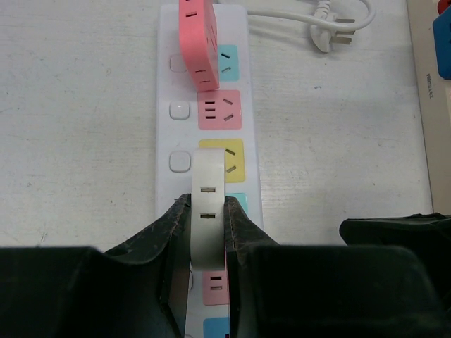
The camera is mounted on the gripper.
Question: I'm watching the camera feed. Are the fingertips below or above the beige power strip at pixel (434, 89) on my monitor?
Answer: below

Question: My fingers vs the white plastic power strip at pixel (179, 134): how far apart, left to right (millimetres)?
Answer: 27 millimetres to the left

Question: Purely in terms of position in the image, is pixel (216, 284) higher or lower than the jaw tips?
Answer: lower

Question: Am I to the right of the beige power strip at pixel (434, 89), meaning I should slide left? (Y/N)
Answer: N

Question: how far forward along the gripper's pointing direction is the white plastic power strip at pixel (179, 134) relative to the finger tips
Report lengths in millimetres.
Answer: 75 millimetres

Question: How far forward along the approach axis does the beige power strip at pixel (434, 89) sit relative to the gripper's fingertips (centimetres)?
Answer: 13.4 centimetres

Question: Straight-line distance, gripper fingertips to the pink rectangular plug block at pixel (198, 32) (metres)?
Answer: 0.104 metres

